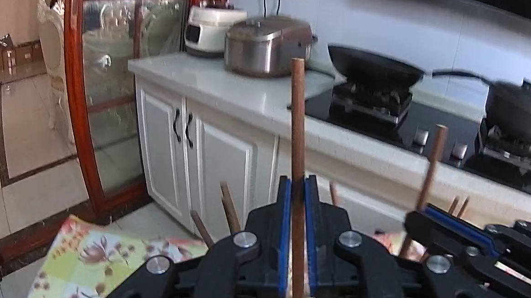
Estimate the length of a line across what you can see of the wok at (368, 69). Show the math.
Actual span ~ 24.8 cm
Endpoints: (330, 57), (414, 83)
Span in pixels = sqrt((414 - 330)**2 + (83 - 57)**2) = 88 px
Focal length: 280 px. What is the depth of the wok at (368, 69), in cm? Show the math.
Distance = focal length * actual span / span in pixels = 280 * 24.8 / 88 = 78.9 cm
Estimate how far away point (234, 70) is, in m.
1.01
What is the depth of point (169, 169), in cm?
107.8
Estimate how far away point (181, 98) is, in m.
0.89
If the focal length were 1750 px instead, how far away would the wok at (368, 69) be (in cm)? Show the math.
Distance = focal length * actual span / span in pixels = 1750 * 24.8 / 88 = 493.2 cm
